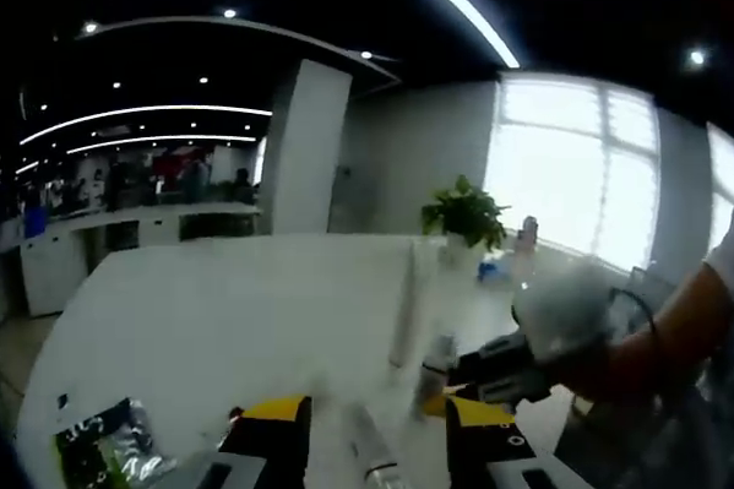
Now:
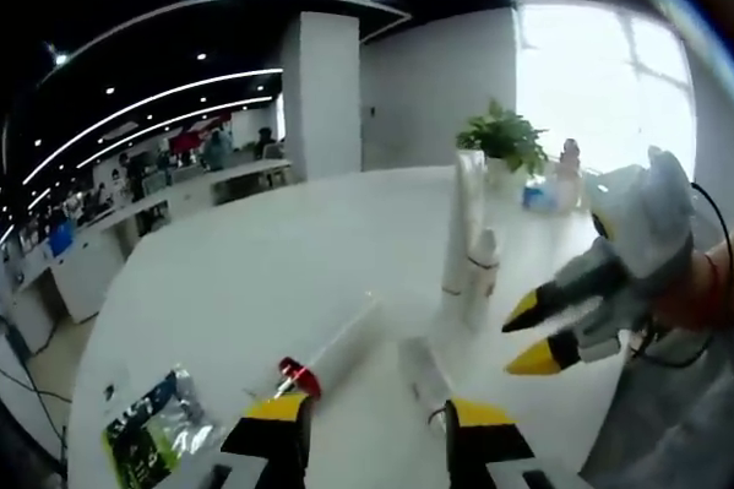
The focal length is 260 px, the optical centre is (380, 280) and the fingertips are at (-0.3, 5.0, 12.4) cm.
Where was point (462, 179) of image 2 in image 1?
[414, 266]
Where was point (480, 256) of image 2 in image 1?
[424, 338]
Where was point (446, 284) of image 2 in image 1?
[391, 356]
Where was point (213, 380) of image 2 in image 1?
[166, 416]
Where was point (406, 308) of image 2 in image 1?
[351, 375]
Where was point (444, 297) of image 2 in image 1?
[388, 367]
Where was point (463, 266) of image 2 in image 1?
[407, 342]
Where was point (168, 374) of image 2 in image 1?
[122, 400]
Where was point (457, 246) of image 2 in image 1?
[404, 323]
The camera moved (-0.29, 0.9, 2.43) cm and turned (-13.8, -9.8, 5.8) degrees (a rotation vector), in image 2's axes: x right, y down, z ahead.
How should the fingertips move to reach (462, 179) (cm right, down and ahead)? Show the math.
Match in image 1: (414, 266)
Lens distortion: too large to triangulate
Depth by eye ~ 21.5 cm
Right of the camera ~ 7.5 cm
Down from the camera ~ -9.2 cm
From the fingertips = (right, down, depth) - fingertips = (7.5, -9.2, 21.5) - (-0.3, 5.0, 12.4) = (7.8, -14.2, 9.1) cm
Between the fingers? no
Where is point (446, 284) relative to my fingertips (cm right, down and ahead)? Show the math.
Match in image 1: (391, 356)
Lens distortion: small
Without the rotation = (391, 356) rotated by (13.8, 9.8, -5.8) degrees = (440, 289)
Parallax in x = 440 - 446 = -6 px, too small to triangulate
Depth by eye ~ 28.7 cm
Right of the camera ~ 7.5 cm
Down from the camera ~ 0.5 cm
From the fingertips = (right, down, depth) - fingertips = (7.5, 0.5, 28.7) - (-0.3, 5.0, 12.4) = (7.8, -4.5, 16.3) cm
Between the fingers? no
